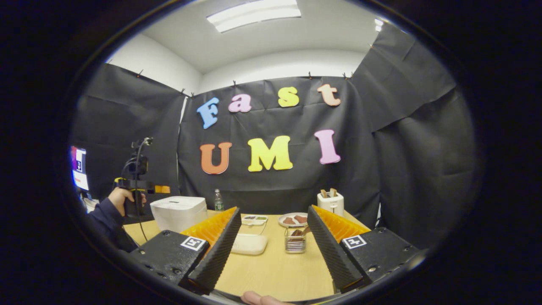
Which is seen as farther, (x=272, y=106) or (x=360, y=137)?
(x=272, y=106)

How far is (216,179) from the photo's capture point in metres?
1.080

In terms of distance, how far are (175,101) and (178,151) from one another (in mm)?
659

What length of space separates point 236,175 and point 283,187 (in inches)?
15.74

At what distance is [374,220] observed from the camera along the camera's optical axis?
794 millimetres

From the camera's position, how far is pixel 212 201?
1.022 meters

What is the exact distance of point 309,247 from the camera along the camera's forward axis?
1.274 ft

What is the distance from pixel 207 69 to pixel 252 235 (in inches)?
127.57

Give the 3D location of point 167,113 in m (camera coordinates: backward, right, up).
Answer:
(-1.060, -1.142, 0.517)

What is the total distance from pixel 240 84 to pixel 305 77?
747 millimetres

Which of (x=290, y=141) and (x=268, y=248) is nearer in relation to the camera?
(x=268, y=248)

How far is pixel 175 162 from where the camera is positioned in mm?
1050

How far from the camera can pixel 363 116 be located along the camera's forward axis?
99.2 cm

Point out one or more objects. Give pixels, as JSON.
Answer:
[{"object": "wire holder", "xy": [295, 244]}, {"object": "desk", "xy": [271, 271]}]

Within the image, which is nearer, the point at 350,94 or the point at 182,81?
the point at 350,94

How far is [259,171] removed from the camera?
3.532ft

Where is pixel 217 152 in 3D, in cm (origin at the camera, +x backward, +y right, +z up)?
(-112.7, -49.0, 3.2)

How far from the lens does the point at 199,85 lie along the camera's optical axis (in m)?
2.022
